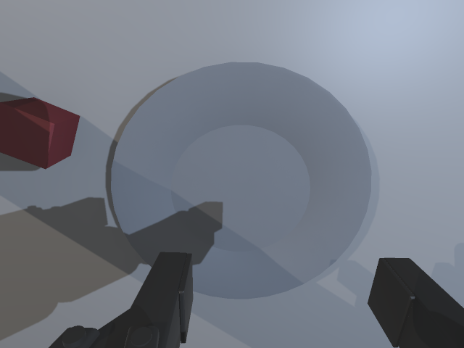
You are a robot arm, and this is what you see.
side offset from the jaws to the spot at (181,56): Left by 5.1 centimeters
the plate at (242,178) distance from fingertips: 11.4 centimeters
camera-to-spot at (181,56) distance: 18.0 centimeters
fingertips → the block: 16.6 centimeters
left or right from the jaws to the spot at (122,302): Left
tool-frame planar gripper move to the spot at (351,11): Right by 5.7 centimeters and up by 10.6 centimeters
